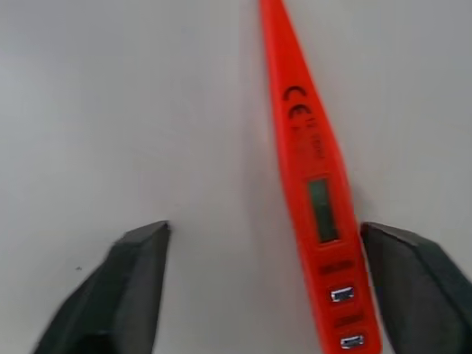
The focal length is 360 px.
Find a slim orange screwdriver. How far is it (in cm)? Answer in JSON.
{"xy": [320, 184], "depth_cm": 8.8}
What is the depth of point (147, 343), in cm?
8.1
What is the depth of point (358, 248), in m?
0.092
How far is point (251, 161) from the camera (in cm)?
9.7
